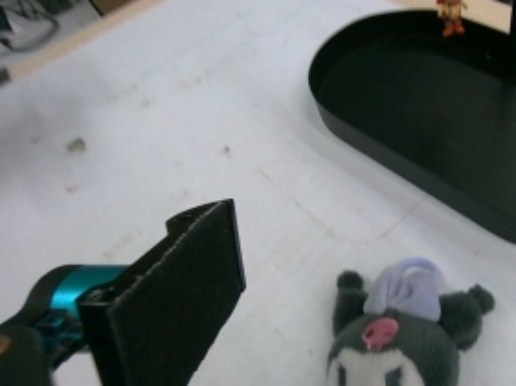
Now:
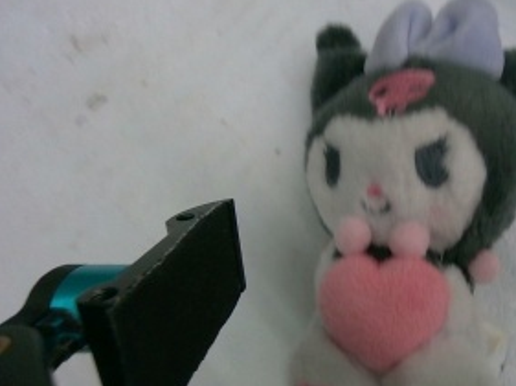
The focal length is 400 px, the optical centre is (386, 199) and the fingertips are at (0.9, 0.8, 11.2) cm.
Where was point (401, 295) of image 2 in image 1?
out of view
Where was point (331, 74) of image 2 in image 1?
[345, 307]
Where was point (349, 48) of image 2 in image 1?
[356, 289]
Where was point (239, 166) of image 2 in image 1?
[286, 362]
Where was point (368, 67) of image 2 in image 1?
[365, 307]
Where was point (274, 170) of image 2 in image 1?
[308, 365]
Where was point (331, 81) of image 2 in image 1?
[345, 312]
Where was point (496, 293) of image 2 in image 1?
out of view
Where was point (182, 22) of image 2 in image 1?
[254, 260]
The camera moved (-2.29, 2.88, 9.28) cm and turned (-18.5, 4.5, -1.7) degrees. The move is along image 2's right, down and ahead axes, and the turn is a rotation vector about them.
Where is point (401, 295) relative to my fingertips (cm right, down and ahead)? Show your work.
In image 1: out of view, so can't triangulate
Depth by eye ~ 8.7 cm
Right of the camera = (x - centre x) * depth / focal length = (401 - 386) * 8.7 / 400 = 0.3 cm
Down from the camera = (y - centre y) * depth / focal length = (295 - 199) * 8.7 / 400 = 2.1 cm
From the fingertips = (right, down, depth) - fingertips = (0.3, 2.1, 8.7) - (0.9, 0.8, 11.2) = (-0.6, 1.3, -2.5) cm
Would the fingertips close on that exact spot? maybe
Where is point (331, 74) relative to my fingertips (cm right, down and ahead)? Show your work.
In image 1: (345, 307)
Lens distortion: small
Corrected for the turn = (345, 307) rotated by (18.5, -4.5, 1.7) degrees = (313, 174)
Parallax in y = 174 - 74 = 100 px
Pixels from centre = 174 - 199 = -25 px
Depth = (focal length * move down - pixels from centre * move ahead) / parallax = (400 * 2.88 - (-25) * 9.28) / 100 = (1152 - (-232)) / 100 = 1384 / 100 = 13.8 cm
Right of the camera = (x - centre x) * depth / focal length = (331 - 386) * 13.8 / 400 = -1.9 cm
Down from the camera = (y - centre y) * depth / focal length = (74 - 199) * 13.8 / 400 = -4.3 cm
From the fingertips = (right, down, depth) - fingertips = (-1.9, -4.3, 13.8) - (0.9, 0.8, 11.2) = (-2.8, -5.1, 2.6) cm
Would the fingertips close on that exact spot? no
